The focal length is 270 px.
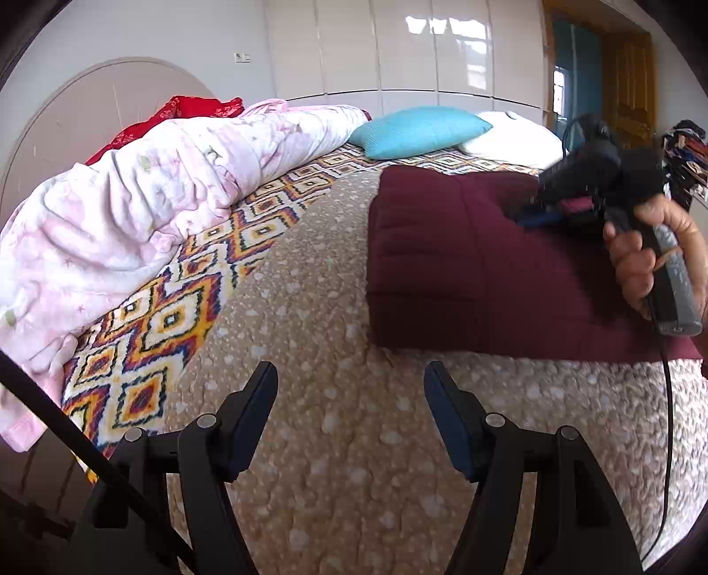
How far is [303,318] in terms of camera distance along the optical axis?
0.895 ft

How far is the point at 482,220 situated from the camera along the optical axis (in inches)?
9.60

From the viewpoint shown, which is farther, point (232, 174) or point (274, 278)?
point (232, 174)

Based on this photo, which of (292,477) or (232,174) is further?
(232,174)

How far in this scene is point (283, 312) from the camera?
0.919 feet

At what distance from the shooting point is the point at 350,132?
0.897 metres

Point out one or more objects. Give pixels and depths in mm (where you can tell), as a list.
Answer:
- wooden door (629, 84)
- red cloth (186, 111): 792 mm
- bunched pink floral quilt (146, 204): 367 mm
- beige dotted bedspread (336, 425): 187 mm
- maroon plush blanket (478, 266): 209 mm
- white pillow (509, 137): 649 mm

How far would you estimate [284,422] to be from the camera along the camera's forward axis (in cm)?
19.0

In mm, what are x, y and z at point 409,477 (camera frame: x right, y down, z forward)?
(38, 123, 152)

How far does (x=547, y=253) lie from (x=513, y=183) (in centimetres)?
13.3

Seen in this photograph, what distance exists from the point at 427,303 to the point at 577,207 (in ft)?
0.696

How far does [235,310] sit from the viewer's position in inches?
11.30

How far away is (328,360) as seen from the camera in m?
0.233

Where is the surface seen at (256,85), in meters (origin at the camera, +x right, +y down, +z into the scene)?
(-0.687, -1.500, 1.433)

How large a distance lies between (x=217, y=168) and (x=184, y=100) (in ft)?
2.543

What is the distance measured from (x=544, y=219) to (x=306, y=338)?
291 millimetres

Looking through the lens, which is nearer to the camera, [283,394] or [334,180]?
[283,394]

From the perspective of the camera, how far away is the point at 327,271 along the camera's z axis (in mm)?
327
